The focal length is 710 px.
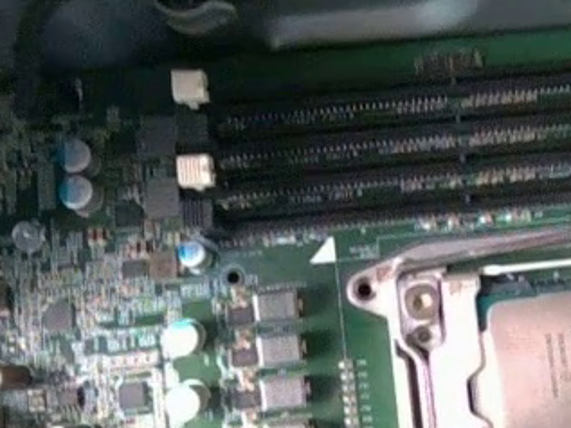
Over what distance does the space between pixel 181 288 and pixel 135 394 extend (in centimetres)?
2.8

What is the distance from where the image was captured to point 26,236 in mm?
187

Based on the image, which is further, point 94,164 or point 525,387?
point 94,164

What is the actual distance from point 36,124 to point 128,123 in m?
0.023

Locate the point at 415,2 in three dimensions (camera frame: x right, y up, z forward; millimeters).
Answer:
(32, 53, 177)

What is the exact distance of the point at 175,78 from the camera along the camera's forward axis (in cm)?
17.0

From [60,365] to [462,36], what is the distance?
0.431 ft

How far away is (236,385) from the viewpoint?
17.5 cm

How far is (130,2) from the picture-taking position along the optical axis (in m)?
0.167

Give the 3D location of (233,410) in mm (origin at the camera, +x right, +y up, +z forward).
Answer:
(-12, -48, 175)

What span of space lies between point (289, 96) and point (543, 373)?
93mm

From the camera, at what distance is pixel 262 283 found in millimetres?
179

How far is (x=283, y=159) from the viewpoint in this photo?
0.596 ft

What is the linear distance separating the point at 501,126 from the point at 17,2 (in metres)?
0.114

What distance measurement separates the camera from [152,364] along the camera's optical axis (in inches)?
7.04

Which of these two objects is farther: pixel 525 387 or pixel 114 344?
pixel 114 344

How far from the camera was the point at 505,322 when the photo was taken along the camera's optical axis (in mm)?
163

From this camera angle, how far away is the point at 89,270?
18.5 cm

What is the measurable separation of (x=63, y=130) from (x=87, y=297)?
0.043m

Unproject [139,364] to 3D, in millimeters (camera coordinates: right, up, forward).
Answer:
(-35, -37, 179)
